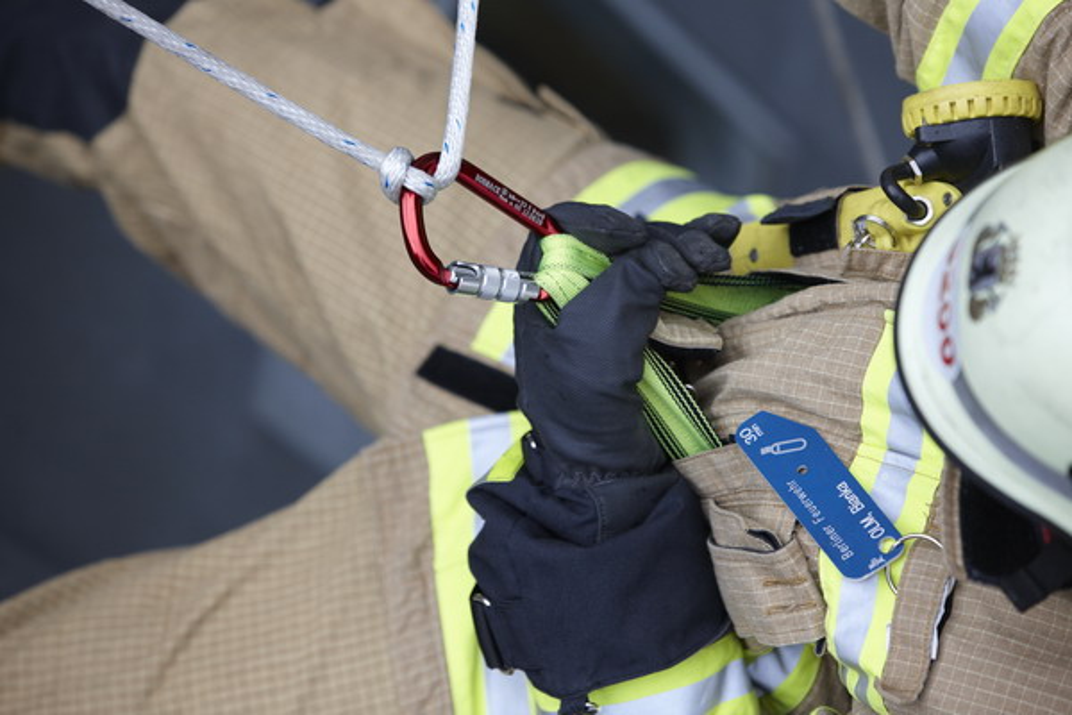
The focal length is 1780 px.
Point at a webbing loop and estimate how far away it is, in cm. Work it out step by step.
Pixel: (656, 370)
Edge pixels: (547, 236), (720, 440)
Size in the image = sqrt((720 - 547)^2 + (440 - 236)^2) = 267 px
True size: about 17.5 cm
Distance = focal length * true size / size in the image = 1780 * 17.5 / 267 = 116.7 cm
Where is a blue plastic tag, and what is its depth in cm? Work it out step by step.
Pixel: (820, 494)
Edge pixels: (753, 415), (883, 565)
Size in the image = sqrt((883 - 753)^2 + (565 - 415)^2) = 198 px
True size: about 12.5 cm
Distance = focal length * true size / size in the image = 1780 * 12.5 / 198 = 112.4 cm
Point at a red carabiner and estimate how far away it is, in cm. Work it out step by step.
Pixel: (472, 270)
Edge pixels: (402, 188), (547, 297)
Size in the image = sqrt((547 - 402)^2 + (297 - 188)^2) = 181 px
True size: about 10.7 cm
Distance = focal length * true size / size in the image = 1780 * 10.7 / 181 = 105.2 cm
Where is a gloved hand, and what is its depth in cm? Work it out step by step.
Pixel: (597, 483)
Edge pixels: (576, 712), (622, 215)
Size in the image = sqrt((622 - 576)^2 + (712 - 215)^2) = 499 px
True size: about 31.7 cm
Distance = focal length * true size / size in the image = 1780 * 31.7 / 499 = 113.1 cm
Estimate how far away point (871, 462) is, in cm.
112.1
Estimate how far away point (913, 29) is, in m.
1.203
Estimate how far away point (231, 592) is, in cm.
133.1
